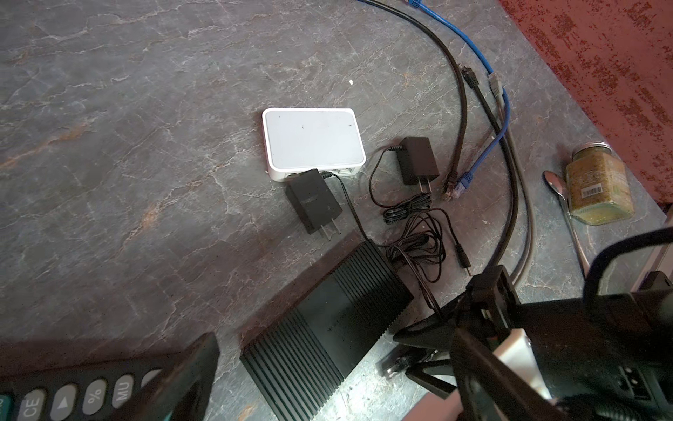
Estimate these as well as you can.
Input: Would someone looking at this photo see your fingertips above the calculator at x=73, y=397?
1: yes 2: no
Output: 1
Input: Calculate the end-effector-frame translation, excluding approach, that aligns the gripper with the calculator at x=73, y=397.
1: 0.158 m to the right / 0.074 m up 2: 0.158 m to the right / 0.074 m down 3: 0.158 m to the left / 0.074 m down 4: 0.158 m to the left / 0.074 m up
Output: 3
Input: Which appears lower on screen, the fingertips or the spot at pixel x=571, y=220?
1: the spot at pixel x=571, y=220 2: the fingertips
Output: 2
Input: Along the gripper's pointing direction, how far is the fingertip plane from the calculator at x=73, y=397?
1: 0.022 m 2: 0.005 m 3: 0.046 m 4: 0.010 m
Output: 1
